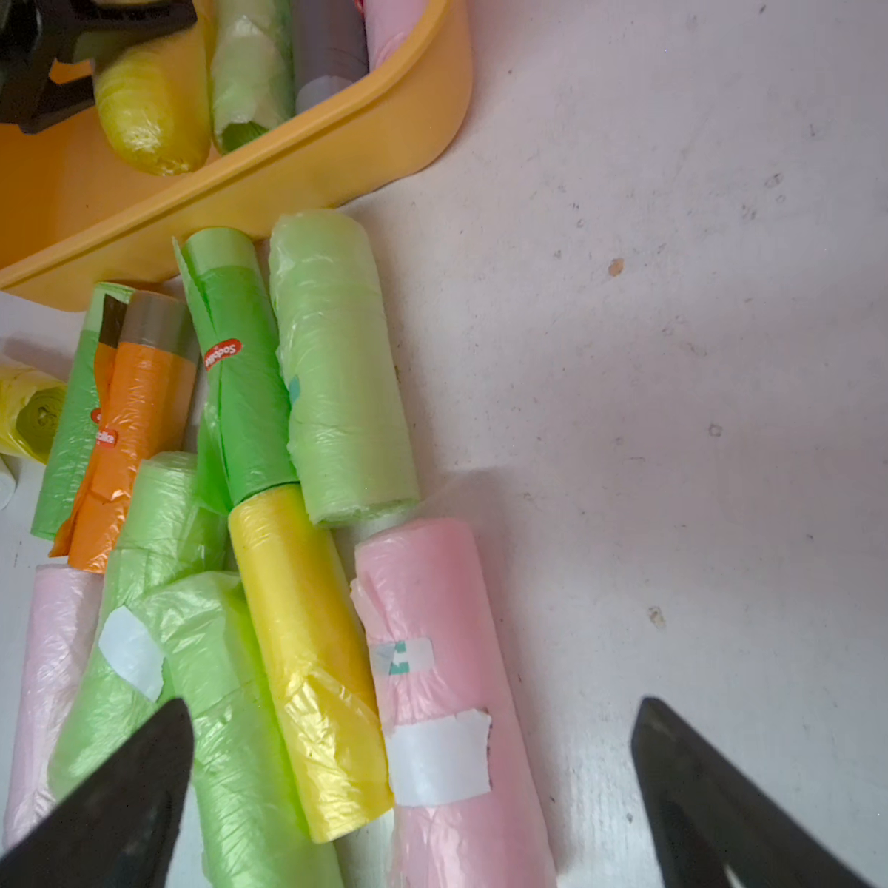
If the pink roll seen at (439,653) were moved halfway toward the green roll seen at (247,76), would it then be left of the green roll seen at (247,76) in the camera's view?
No.
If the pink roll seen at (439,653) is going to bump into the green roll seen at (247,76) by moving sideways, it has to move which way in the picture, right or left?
Left.
